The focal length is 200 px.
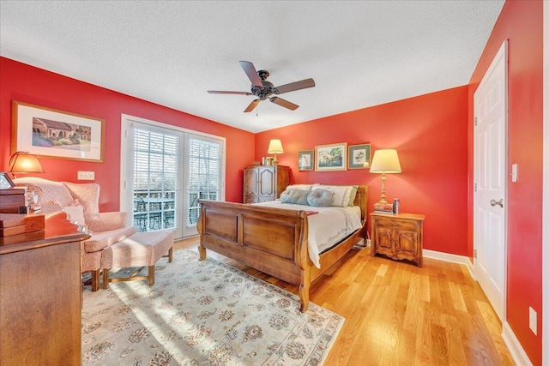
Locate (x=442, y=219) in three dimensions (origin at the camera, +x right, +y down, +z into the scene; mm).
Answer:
(2485, 534, 3010)

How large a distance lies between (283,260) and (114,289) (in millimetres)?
1805

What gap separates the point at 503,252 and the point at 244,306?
2217 mm

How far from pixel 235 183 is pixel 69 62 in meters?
3.39

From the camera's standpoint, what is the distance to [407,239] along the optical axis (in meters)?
2.83

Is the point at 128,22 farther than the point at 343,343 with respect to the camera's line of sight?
Yes

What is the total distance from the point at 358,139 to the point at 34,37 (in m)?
4.37

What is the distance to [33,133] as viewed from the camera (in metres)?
2.51

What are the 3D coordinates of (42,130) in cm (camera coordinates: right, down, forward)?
(-293, -66, 257)

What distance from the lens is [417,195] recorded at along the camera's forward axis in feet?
10.5

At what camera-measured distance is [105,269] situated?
212cm

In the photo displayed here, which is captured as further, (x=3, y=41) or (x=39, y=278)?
(x=3, y=41)

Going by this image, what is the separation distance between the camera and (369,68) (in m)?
2.46

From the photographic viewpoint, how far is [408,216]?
9.53ft

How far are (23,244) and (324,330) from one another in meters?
1.80

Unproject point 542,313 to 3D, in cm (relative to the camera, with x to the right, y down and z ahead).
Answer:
(142, 69, 108)

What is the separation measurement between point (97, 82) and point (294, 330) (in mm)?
3959

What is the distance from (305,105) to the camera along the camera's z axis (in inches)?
143

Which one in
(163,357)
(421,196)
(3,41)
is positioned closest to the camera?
(163,357)

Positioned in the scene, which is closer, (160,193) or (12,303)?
(12,303)

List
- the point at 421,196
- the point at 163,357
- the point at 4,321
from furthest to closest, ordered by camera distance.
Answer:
the point at 421,196
the point at 163,357
the point at 4,321

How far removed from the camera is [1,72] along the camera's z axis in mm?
2301

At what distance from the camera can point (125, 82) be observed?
289cm
